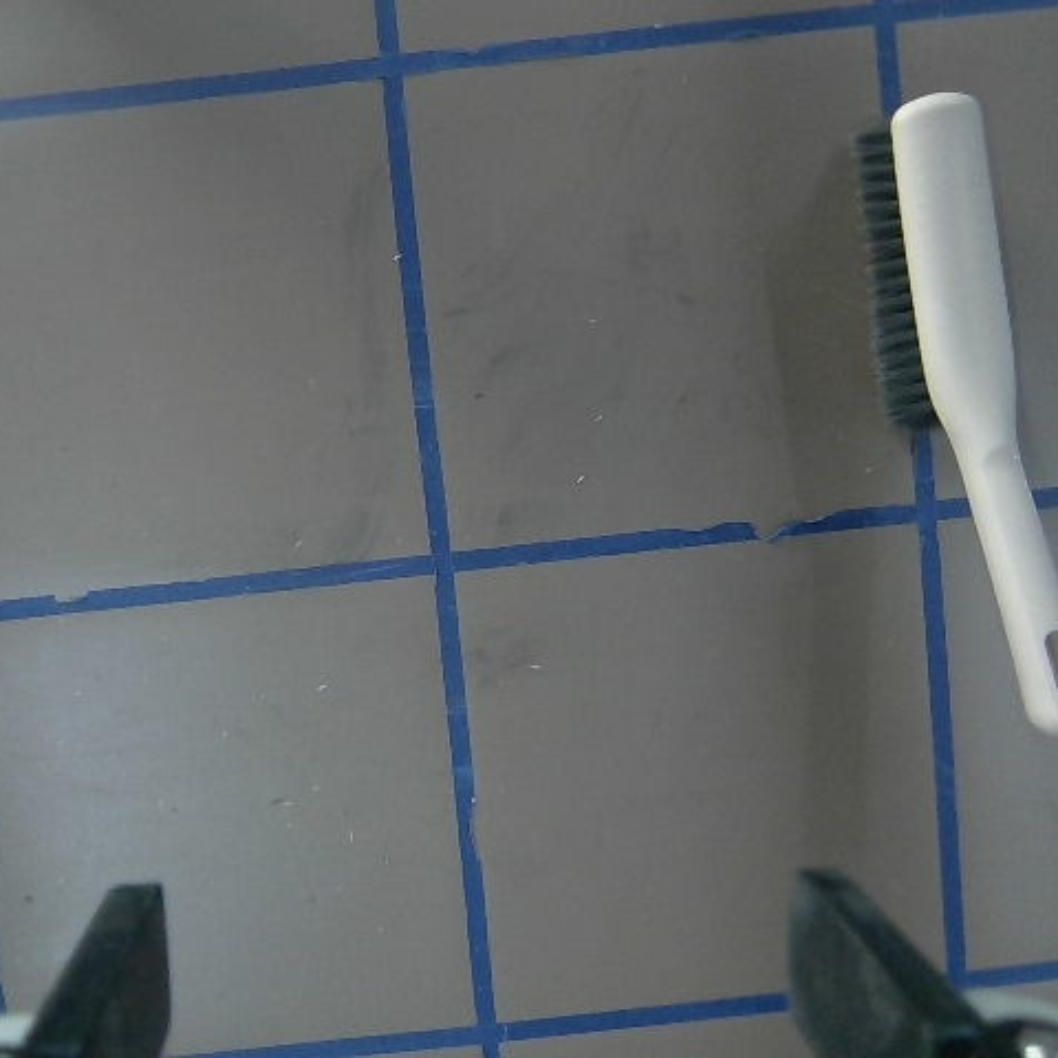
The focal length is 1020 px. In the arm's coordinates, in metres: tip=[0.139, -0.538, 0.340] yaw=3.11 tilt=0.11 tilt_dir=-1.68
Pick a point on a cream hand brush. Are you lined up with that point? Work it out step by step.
Cream hand brush: at (964, 331)
Going straight down, the gripper lands at: (420, 655)
Offset right in the image ~ 0.234 m
Offset up in the image ~ 0.141 m
Image right, in the arm's axes = (cos(yaw), sin(yaw)) = (cos(3.11), sin(3.11)) = (-1.000, 0.032)
Image up, in the arm's axes = (-sin(yaw), cos(yaw)) = (-0.032, -1.000)
Move = offset right * image right + offset up * image up = 0.234 * (-1.000, 0.032) + 0.141 * (-0.032, -1.000) = (-0.239, -0.134) m
Goal = tip + move = (0.139, -0.538) + (-0.239, -0.134) = (-0.100, -0.672) m
Length of the move = sqrt((-0.239)**2 + (-0.134)**2) = 0.274 m
Lined up (within 0.02 m)? 0.274 >= 0.02, so no
